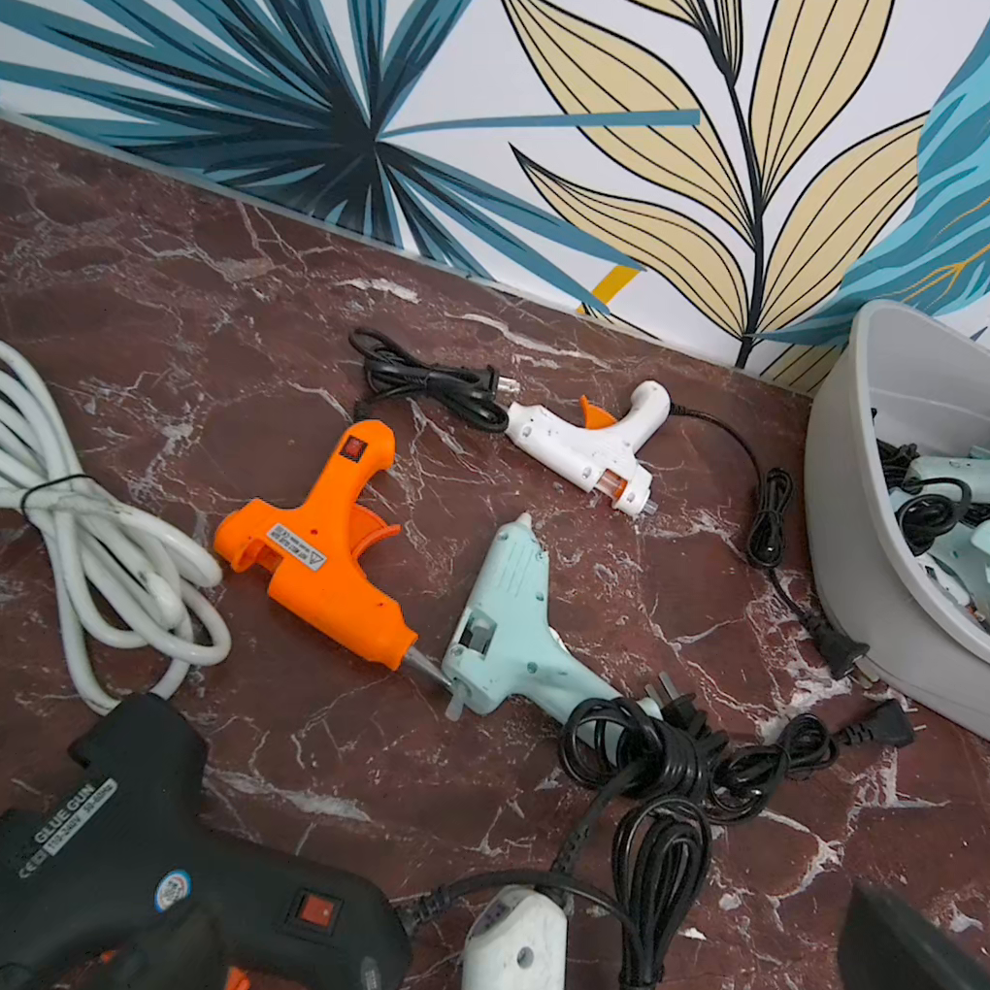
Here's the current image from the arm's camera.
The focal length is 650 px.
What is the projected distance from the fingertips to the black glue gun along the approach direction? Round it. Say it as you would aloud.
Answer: eight centimetres
